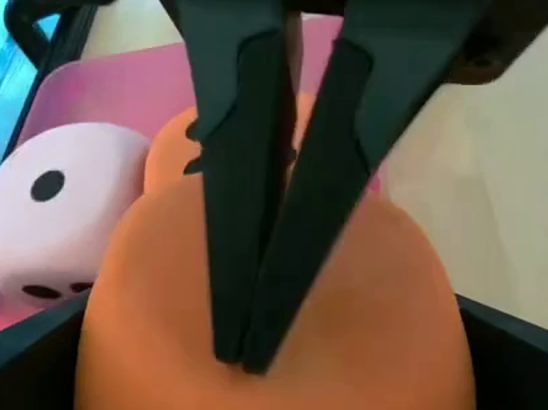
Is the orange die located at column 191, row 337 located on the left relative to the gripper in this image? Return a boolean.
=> true
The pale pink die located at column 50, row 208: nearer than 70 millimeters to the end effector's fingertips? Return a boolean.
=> false
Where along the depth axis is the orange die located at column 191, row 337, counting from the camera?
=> The camera is separated from the orange die located at column 191, row 337 by 77 millimeters.
